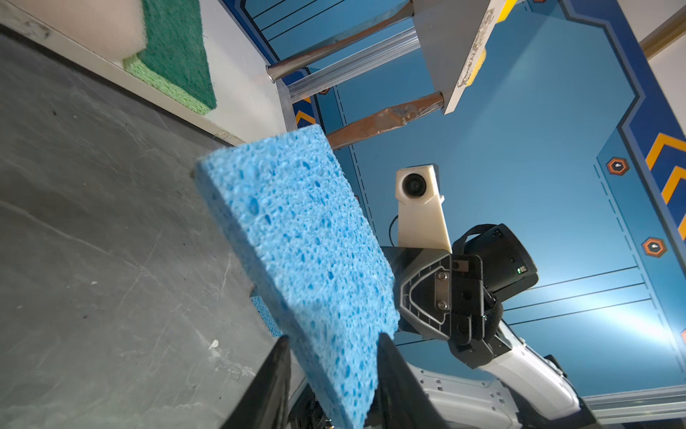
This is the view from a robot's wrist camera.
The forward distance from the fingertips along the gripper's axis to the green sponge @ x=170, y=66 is 15.2 cm.
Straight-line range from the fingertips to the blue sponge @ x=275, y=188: 6.3 cm.
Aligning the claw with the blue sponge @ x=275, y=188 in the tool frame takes 2.4 cm left and 5.3 cm up.
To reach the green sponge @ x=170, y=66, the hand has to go left.
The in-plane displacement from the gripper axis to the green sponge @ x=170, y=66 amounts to 12.8 cm left and 9.8 cm up.
